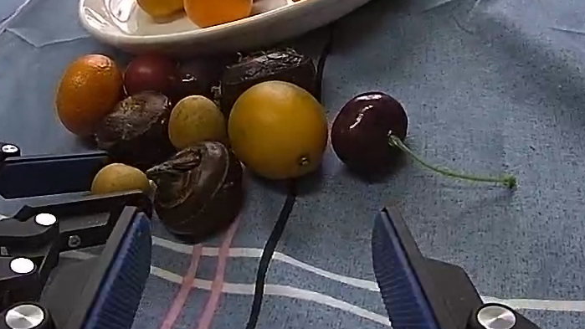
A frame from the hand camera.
(1) Pretend the robot grabs the big yellow fruit near 278,128 and brings it to the cherry. Does the gripper carry it left or right in the frame? Format: JSON
Solution: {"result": "right"}
(2) To get the small yellow fruit near 120,178 to the big yellow fruit near 278,128, which way does it have to go in the frame: down or up? Format: JSON
Solution: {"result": "up"}
(3) I need the small yellow fruit near 120,178 at the big yellow fruit near 278,128. Do I move it left or right in the picture? Format: JSON
Solution: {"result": "right"}
(4) Quick check: is the cherry less than 0.01 meters wide? Format: JSON
Solution: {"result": false}
(5) Is the big yellow fruit near 278,128 narrow enough to fit between gripper fingers opened all the way to 0.029 meters? Format: JSON
Solution: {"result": false}
